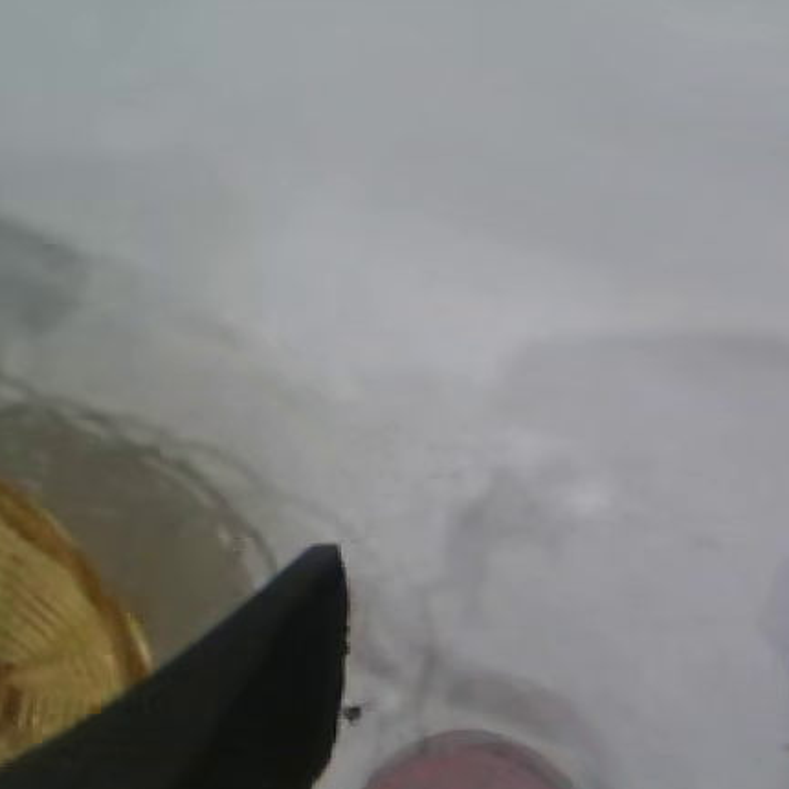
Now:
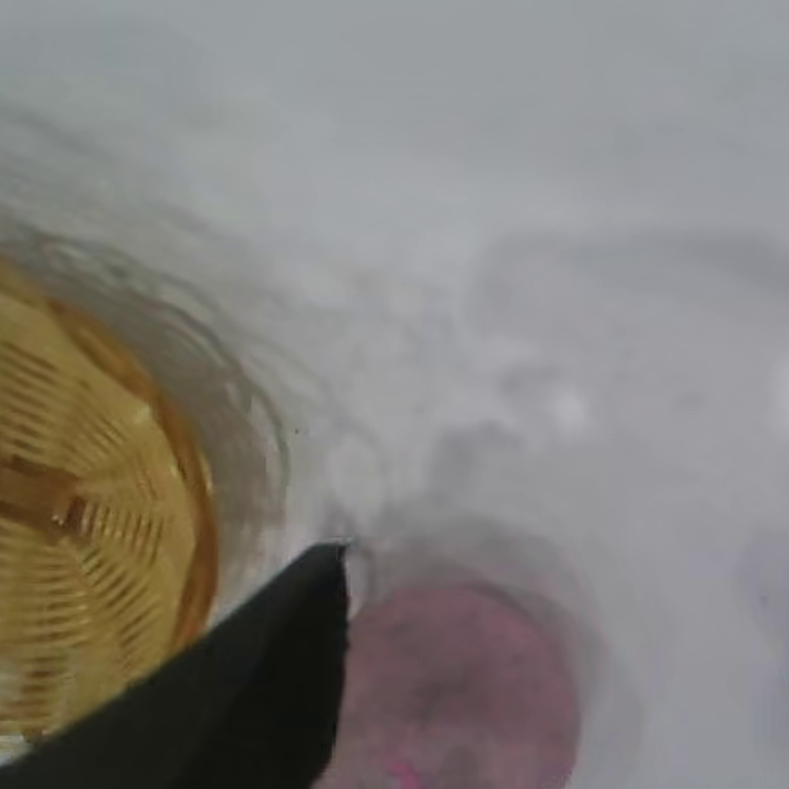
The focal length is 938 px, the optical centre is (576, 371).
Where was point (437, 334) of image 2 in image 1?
[388, 488]
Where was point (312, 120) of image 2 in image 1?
[259, 276]
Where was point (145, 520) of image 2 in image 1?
[81, 703]
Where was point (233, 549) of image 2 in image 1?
hidden
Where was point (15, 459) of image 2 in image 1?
out of view
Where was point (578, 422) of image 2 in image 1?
[538, 575]
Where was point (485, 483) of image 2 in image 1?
[442, 645]
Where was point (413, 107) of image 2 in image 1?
[360, 258]
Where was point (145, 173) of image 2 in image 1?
[92, 337]
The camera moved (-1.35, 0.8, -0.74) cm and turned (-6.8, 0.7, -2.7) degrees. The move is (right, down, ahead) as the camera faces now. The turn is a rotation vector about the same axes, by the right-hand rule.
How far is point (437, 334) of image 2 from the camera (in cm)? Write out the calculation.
In image 1: (388, 488)
Lens distortion: small
Corrected for the turn = (388, 488) rotated by (6.8, -0.7, 2.7) degrees = (375, 367)
Shift in x = 375 - 437 = -62 px
Pixels from centre = 375 - 576 = -201 px
Depth = (focal length · move right - pixels from centre · move ahead) / shift = (938 · (-1.35) - (-201) · (-0.74)) / (-62) = (-1266.3 - 148.74) / (-62) = -1415.04 / (-62) = 22.8 cm
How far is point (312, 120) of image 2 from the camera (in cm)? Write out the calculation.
In image 1: (259, 276)
Lens distortion: small
Corrected for the turn = (259, 276) rotated by (6.8, -0.7, 2.7) degrees = (247, 145)
Shift in x = 247 - 312 = -65 px
Pixels from centre = 247 - 576 = -329 px
Depth = (focal length · move right - pixels from centre · move ahead) / shift = (938 · (-1.35) - (-329) · (-0.74)) / (-65) = (-1266.3 - 243.46) / (-65) = -1509.76 / (-65) = 23.2 cm
